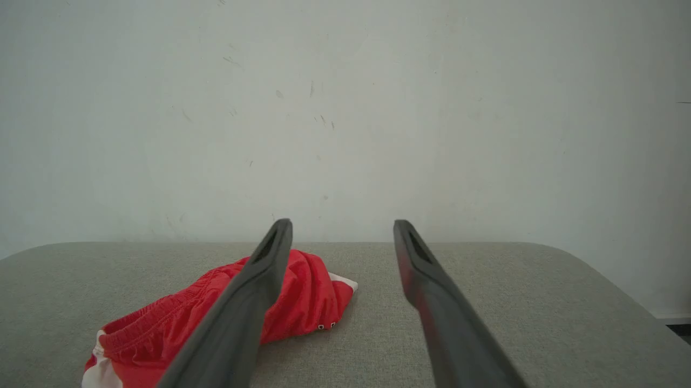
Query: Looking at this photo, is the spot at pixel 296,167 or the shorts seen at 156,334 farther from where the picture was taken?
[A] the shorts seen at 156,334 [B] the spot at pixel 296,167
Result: B
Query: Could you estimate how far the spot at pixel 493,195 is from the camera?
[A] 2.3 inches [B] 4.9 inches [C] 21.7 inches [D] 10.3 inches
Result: C
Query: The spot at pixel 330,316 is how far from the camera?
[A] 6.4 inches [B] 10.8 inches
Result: B
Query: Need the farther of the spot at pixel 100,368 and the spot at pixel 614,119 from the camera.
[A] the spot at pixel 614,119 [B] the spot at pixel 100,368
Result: A
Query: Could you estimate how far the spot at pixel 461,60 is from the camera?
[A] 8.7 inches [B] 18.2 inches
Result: B
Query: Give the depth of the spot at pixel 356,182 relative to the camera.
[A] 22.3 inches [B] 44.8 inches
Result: A
